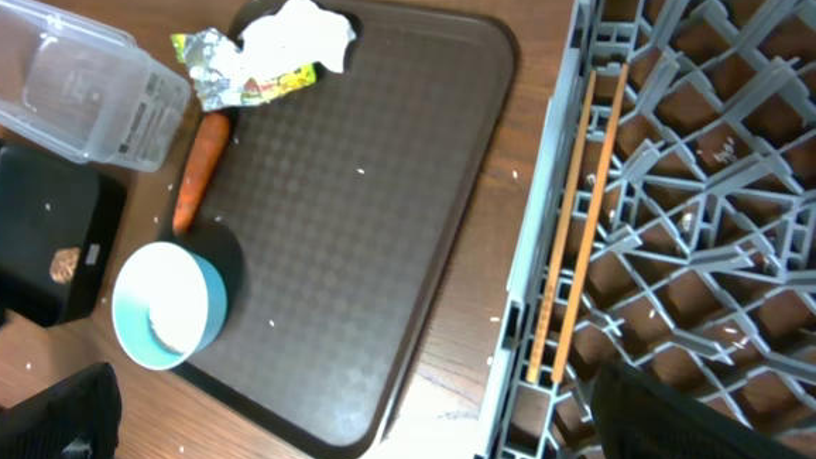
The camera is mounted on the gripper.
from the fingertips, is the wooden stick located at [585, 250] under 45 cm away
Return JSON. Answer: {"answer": true}
